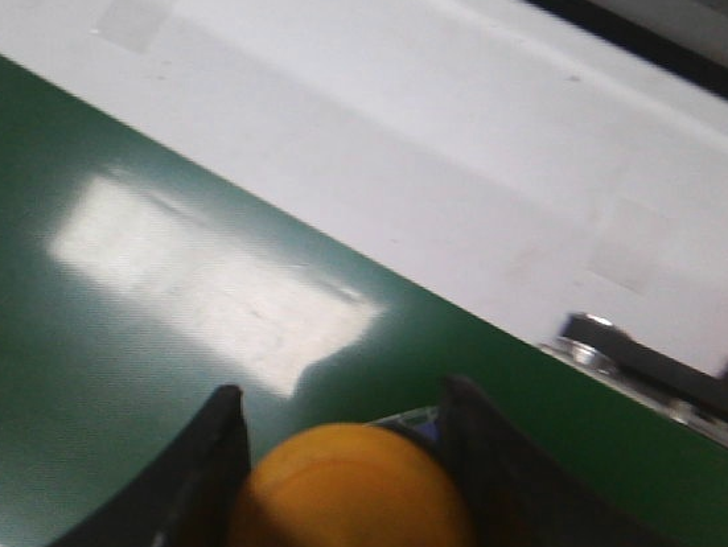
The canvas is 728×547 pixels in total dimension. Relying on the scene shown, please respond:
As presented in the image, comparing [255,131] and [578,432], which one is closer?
[578,432]

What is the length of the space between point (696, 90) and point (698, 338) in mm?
121

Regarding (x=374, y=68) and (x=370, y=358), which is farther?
(x=374, y=68)

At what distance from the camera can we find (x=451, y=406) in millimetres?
106

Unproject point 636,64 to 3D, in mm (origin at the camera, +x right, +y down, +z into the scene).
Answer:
(134, -103, 326)

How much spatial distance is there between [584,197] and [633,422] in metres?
0.123

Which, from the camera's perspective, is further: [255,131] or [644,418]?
[255,131]

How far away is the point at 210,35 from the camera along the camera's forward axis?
1.066ft

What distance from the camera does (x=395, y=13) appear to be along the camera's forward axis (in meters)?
0.329

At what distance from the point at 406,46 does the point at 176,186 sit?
0.149 metres

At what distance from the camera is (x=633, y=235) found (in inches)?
12.28

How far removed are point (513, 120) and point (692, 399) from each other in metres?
0.150

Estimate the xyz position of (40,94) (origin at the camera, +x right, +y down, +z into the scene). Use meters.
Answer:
(-0.125, -0.069, 0.246)

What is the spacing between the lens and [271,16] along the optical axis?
0.327 m

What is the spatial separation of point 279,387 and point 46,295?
0.091 m

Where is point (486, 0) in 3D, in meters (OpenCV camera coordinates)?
(0.062, -0.138, 0.331)

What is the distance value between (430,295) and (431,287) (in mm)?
73

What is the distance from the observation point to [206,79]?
12.62 inches

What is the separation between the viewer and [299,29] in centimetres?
32.7

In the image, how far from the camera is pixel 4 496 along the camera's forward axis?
0.725ft

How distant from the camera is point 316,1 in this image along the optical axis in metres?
0.329
